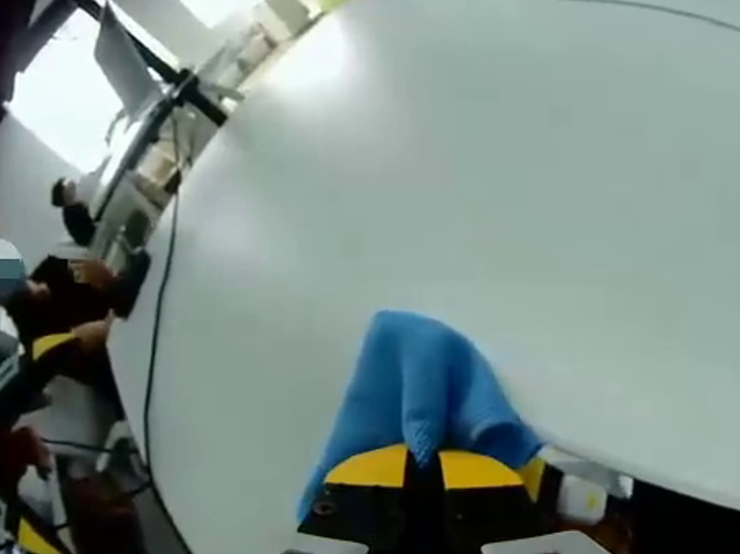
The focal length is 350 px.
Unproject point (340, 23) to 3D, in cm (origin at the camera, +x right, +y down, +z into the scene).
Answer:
(-6.1, -42.0, 46.2)

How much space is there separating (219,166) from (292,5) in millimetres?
4277

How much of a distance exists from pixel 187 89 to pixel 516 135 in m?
0.738

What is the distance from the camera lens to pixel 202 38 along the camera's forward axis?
283.7 cm

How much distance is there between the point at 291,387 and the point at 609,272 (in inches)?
6.72

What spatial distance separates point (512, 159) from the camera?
17.1 cm

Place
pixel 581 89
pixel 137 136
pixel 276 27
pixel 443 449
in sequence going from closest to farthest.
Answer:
1. pixel 443 449
2. pixel 581 89
3. pixel 137 136
4. pixel 276 27

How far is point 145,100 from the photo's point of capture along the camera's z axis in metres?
0.509

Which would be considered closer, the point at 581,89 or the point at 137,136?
the point at 581,89

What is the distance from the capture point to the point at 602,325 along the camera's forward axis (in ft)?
0.374

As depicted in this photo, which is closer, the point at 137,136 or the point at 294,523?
the point at 294,523

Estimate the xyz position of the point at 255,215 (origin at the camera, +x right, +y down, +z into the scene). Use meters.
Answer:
(-0.100, -0.053, 0.286)

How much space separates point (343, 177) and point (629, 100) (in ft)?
0.652

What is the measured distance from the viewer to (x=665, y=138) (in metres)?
0.124

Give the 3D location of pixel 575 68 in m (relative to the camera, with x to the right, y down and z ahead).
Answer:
(0.135, -0.148, 0.176)

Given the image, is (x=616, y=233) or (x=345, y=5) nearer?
(x=616, y=233)

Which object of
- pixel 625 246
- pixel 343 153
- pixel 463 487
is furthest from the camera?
pixel 343 153

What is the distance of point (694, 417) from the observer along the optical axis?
0.077 meters

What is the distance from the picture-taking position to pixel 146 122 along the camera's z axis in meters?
0.491

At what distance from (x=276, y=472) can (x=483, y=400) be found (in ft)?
0.421

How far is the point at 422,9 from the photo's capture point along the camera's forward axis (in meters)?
0.338

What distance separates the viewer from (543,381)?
0.389ft
